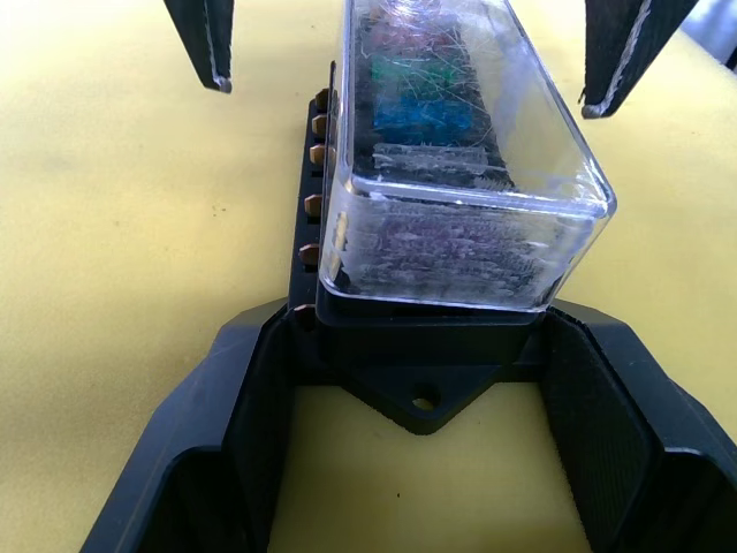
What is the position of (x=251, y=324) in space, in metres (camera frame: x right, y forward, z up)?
(-0.020, 0.077, -0.008)

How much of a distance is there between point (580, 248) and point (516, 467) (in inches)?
1.73

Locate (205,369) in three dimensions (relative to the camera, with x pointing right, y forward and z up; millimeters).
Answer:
(-24, 67, -14)

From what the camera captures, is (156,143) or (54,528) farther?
(156,143)

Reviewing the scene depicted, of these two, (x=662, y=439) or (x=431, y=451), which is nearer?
(x=662, y=439)

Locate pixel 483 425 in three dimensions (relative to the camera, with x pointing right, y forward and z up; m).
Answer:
(0.023, 0.091, -0.030)

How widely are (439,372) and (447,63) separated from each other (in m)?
0.067

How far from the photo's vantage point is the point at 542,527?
0.079m

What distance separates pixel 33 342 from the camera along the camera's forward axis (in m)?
0.097

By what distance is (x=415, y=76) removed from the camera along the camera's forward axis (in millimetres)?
96

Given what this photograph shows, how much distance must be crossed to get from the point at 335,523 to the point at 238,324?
3.9 cm

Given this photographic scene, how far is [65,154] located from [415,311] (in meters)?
0.129

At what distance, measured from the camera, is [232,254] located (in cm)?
11.4

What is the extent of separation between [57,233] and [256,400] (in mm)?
90

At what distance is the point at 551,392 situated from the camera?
8.4 cm

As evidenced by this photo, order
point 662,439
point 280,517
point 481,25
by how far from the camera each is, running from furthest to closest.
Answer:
point 481,25 → point 280,517 → point 662,439

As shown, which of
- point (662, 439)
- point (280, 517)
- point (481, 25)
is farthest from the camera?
point (481, 25)

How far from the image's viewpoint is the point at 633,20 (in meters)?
0.074

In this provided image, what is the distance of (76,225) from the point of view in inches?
4.75

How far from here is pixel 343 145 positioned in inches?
2.74

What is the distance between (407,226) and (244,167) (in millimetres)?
86

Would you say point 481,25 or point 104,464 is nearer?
point 104,464

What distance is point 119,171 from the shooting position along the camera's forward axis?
136mm
